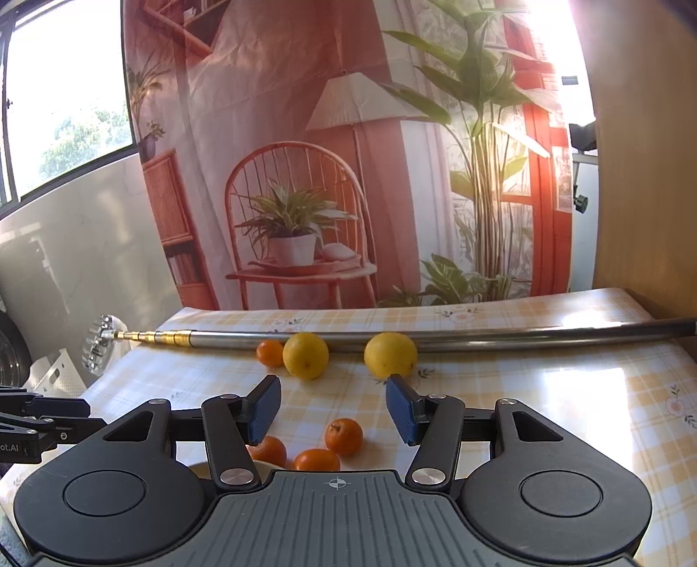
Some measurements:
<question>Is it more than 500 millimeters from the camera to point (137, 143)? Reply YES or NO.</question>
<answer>YES.</answer>
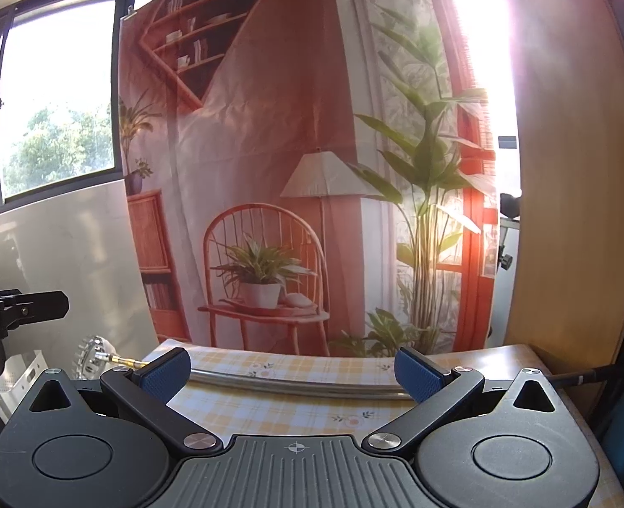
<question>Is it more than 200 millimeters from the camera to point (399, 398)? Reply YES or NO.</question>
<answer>YES.</answer>
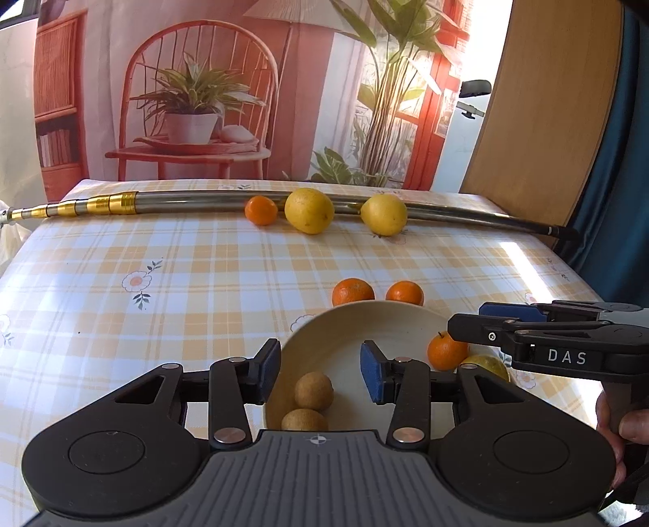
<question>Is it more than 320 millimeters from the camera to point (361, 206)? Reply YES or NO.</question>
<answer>YES.</answer>
